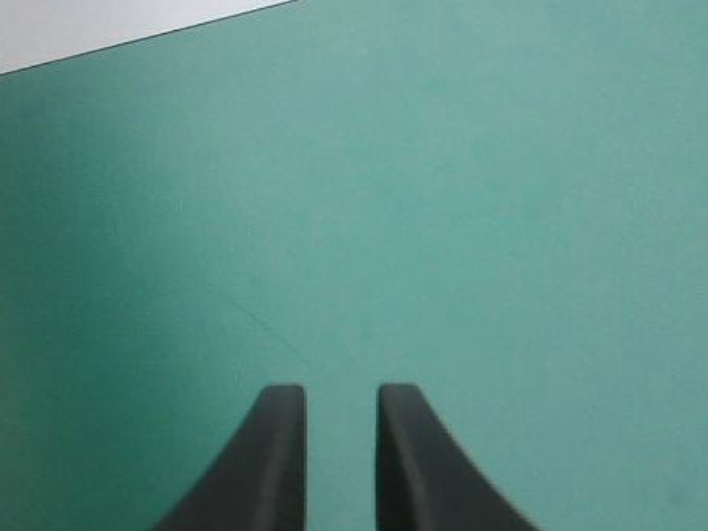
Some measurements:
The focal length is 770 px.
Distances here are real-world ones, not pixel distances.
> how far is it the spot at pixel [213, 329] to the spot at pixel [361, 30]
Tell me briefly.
Looks like 28.3 centimeters.
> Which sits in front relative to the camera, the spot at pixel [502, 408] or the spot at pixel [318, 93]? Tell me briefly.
The spot at pixel [502, 408], I think.
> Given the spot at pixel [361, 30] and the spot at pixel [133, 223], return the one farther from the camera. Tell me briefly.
Looks like the spot at pixel [361, 30].
